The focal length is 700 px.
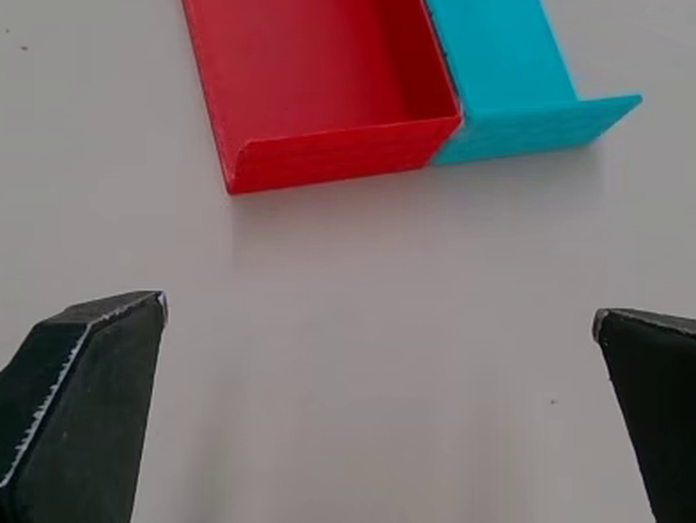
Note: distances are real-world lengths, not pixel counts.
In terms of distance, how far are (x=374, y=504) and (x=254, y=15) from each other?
0.17 meters

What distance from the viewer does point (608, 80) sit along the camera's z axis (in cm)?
29.1

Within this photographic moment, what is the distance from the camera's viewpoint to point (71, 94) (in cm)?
22.5

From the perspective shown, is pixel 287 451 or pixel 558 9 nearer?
pixel 287 451

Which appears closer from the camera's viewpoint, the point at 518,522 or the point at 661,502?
the point at 661,502

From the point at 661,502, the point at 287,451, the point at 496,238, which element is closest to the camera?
the point at 661,502

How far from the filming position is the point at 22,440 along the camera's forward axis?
5.9 cm

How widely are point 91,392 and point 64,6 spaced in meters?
0.20

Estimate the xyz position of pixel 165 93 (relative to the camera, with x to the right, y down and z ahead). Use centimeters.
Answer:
(-6.1, -5.6, 23.4)

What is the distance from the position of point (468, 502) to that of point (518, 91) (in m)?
0.15

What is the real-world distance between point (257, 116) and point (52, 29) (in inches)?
2.89

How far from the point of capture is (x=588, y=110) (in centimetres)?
24.5

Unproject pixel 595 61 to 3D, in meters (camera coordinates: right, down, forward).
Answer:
(0.103, -0.083, 0.292)

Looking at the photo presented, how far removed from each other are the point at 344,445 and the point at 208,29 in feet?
0.49

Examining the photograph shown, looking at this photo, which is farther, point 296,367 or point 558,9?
point 558,9

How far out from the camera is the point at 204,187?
226 mm

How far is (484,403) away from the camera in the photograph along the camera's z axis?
22.6cm

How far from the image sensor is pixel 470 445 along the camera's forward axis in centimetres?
22.0

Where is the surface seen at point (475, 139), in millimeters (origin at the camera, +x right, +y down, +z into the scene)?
(43, -41, 240)

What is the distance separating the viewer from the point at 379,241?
9.32 inches

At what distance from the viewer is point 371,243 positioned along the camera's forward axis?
0.773 ft

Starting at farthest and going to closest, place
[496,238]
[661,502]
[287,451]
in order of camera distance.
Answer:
[496,238] → [287,451] → [661,502]
